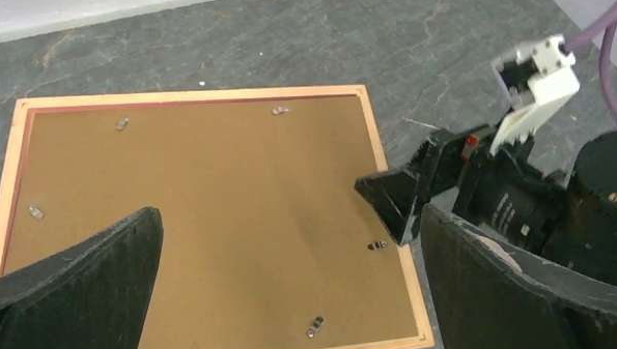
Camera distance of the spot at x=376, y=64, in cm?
65.3
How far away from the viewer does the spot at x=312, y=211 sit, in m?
0.519
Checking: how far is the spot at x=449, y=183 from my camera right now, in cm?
34.0
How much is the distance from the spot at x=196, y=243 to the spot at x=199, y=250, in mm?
8
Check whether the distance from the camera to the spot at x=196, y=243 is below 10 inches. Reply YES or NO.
NO
